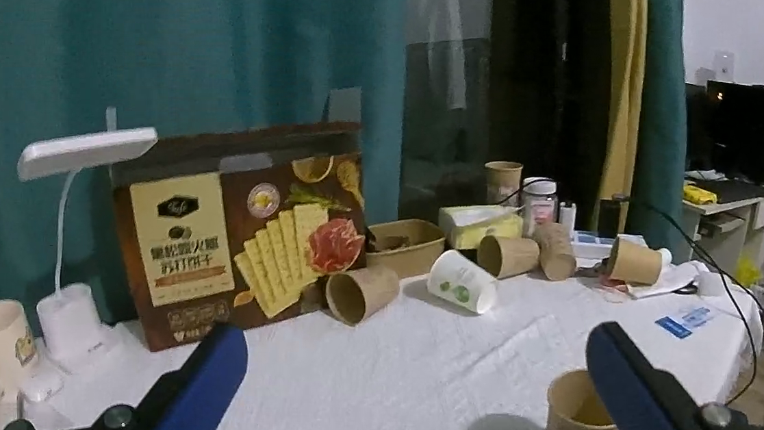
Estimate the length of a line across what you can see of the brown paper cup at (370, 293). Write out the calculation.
True size: about 10.0 cm
Endpoints: (327, 302), (399, 288)
Apparent size = sqrt((399 - 327)^2 + (302 - 288)^2) = 73 px
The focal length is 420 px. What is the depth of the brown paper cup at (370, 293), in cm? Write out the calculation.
Depth = focal length * true size / apparent size = 420 * 10.0 / 73 = 57.5 cm
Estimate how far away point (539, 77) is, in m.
1.290
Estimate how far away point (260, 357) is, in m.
0.460
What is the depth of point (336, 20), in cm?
58.8
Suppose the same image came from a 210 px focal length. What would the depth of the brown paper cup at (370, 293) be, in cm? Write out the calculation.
Depth = focal length * true size / apparent size = 210 * 10.0 / 73 = 28.8 cm
